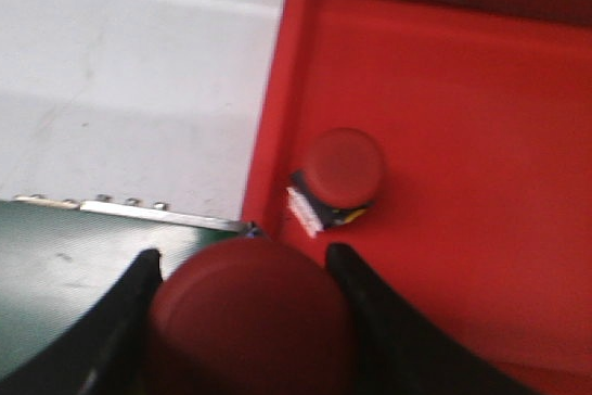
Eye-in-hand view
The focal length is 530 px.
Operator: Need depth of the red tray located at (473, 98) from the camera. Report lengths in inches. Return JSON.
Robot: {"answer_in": 13.1}
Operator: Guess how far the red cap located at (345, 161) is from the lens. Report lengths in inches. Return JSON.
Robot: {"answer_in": 9.6}
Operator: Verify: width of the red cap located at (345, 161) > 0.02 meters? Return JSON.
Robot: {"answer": true}
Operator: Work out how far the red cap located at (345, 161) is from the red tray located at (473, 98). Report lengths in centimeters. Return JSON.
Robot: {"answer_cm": 13.5}
